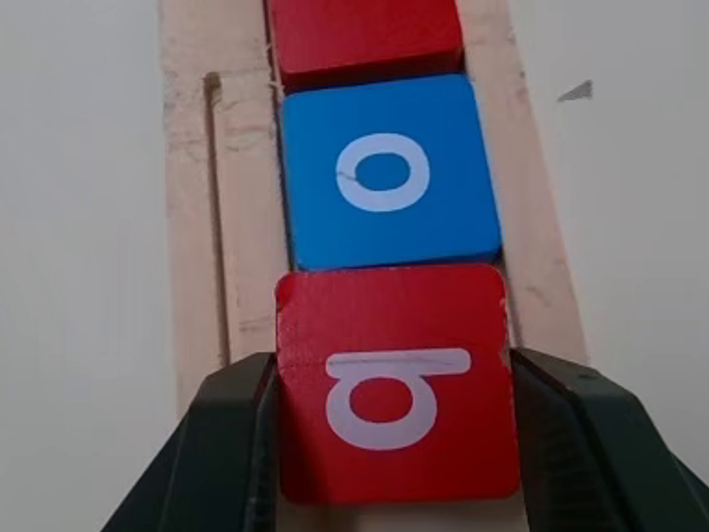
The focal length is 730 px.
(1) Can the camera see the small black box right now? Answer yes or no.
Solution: No
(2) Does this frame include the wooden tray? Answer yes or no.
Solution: Yes
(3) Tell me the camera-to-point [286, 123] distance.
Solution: 0.125 m
